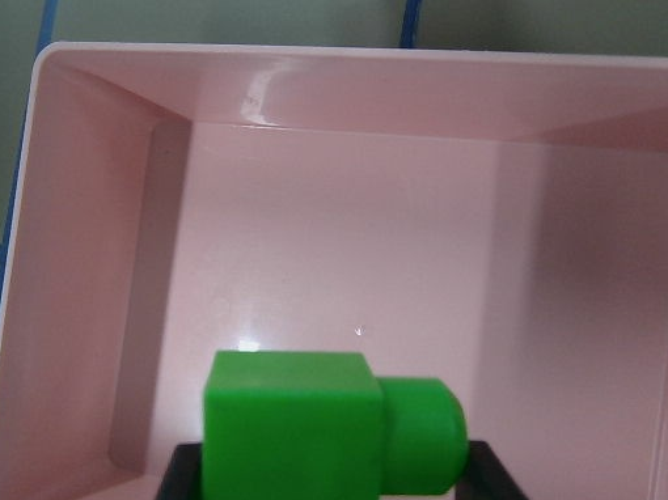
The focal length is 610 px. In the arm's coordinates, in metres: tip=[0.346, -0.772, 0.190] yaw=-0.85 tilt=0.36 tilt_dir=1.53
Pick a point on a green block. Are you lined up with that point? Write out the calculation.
Green block: at (295, 420)
Going straight down, the gripper lands at: (329, 470)
Offset right in the picture ≈ 0.000 m
Offset up in the picture ≈ 0.017 m
Picture right, in the arm's axes = (cos(yaw), sin(yaw)) = (cos(-0.85), sin(-0.85)) = (0.660, -0.751)
Picture up, in the arm's axes = (-sin(yaw), cos(yaw)) = (0.751, 0.660)
Move = offset right × picture right + offset up × picture up = 0.000 × (0.660, -0.751) + 0.017 × (0.751, 0.660) = (0.013, 0.011) m
Target = tip + move = (0.346, -0.772) + (0.013, 0.011) = (0.359, -0.761) m
Length of the move = √(0.013² + 0.011²) = 0.017 m
Lined up (within 0.02 m)? 0.017 < 0.02, so yes
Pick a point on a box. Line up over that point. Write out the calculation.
Box: at (472, 219)
Going straight down, the gripper lands at: (329, 470)
Offset right in the picture ≈ 0.046 m
Offset up in the picture ≈ 0.096 m
Picture right, in the arm's axes = (cos(yaw), sin(yaw)) = (cos(-0.85), sin(-0.85)) = (0.660, -0.751)
Picture up, in the arm's axes = (-sin(yaw), cos(yaw)) = (0.751, 0.660)
Move = offset right × picture right + offset up × picture up = 0.046 × (0.660, -0.751) + 0.096 × (0.751, 0.660) = (0.102, 0.029) m
Target = tip + move = (0.346, -0.772) + (0.102, 0.029) = (0.448, -0.743) m
Length of the move = √(0.102² + 0.029²) = 0.106 m
Already lined up (within 0.02 m)? 0.106 ≥ 0.02, so no
